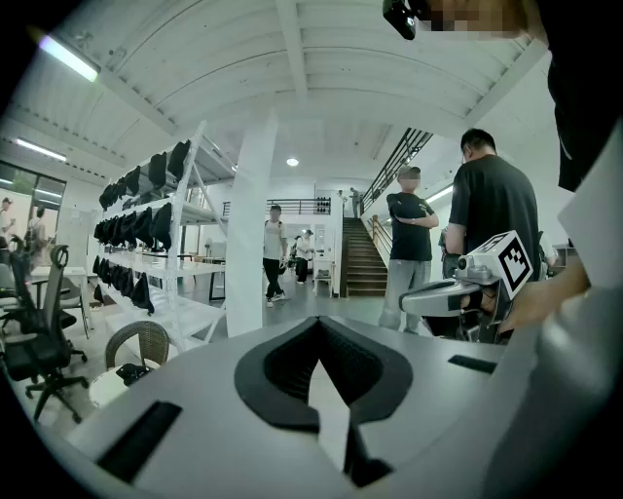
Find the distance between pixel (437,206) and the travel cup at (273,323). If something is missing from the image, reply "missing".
missing
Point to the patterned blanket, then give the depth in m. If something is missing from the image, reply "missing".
missing
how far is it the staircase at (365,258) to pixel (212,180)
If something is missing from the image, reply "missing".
3.570 m
